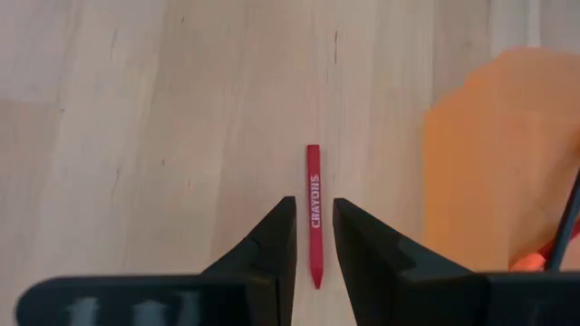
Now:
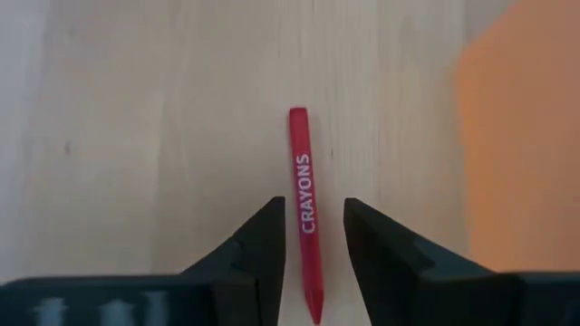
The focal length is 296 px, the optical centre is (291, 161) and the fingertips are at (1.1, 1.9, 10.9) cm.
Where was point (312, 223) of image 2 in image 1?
[318, 221]
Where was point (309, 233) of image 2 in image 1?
[316, 227]
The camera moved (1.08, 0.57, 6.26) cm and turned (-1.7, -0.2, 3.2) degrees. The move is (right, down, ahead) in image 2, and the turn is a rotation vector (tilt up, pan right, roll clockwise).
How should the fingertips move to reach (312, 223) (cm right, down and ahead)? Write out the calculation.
In image 1: (318, 221)
Lens distortion: small, but there's too little parallax to triangulate reliably
Depth by eye ~ 12.0 cm
Right of the camera = (x - centre x) * depth / focal length = (312 - 291) * 12.0 / 296 = 0.9 cm
Down from the camera = (y - centre y) * depth / focal length = (223 - 161) * 12.0 / 296 = 2.5 cm
Offset = (right, down, depth) - fingertips = (0.9, 2.5, 12.0) - (1.1, 1.9, 10.9) = (-0.2, 0.6, 1.1) cm
Would the fingertips close on that exact spot? maybe
